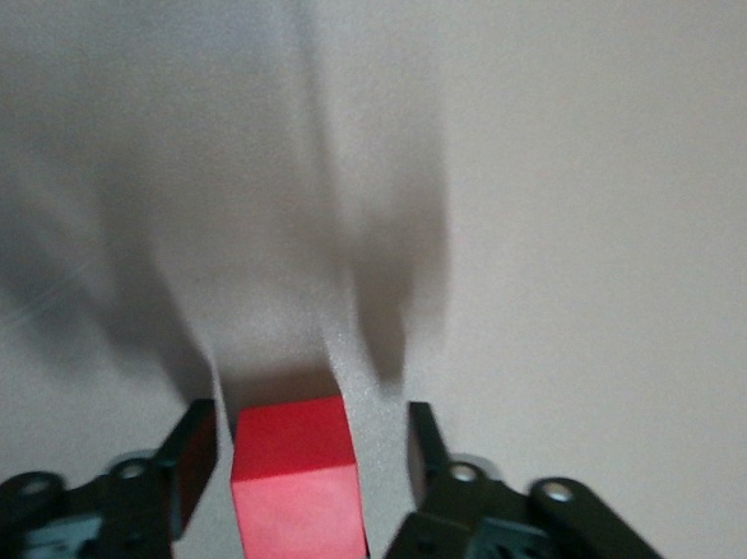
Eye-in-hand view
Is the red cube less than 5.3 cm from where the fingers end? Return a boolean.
true
